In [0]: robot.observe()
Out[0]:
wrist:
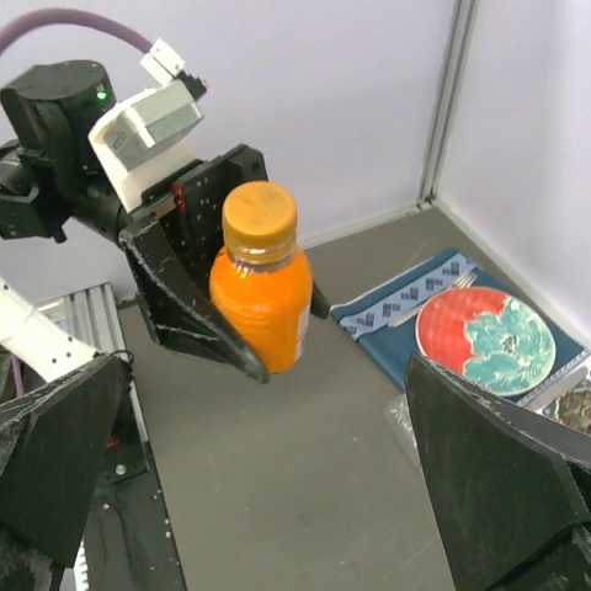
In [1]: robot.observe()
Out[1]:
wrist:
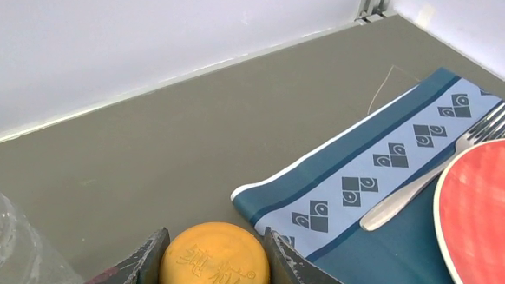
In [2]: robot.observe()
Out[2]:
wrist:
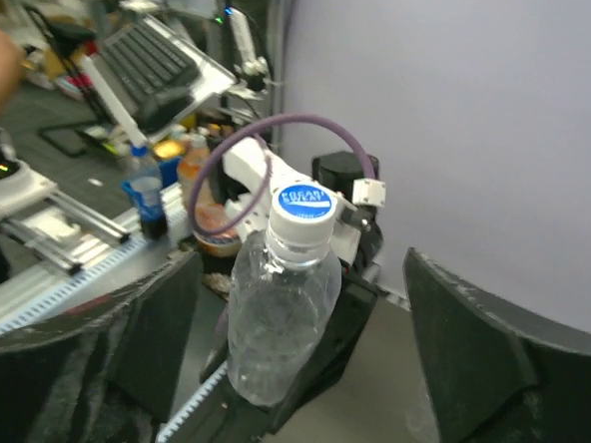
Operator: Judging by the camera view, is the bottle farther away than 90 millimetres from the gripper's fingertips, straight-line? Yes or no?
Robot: no
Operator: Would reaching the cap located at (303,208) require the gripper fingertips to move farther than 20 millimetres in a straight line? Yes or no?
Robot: yes
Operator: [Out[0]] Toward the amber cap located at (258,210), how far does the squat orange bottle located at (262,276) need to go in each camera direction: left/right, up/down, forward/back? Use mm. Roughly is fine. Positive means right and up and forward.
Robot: -2, 34, -16
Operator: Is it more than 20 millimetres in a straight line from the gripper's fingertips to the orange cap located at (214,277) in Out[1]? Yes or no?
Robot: yes
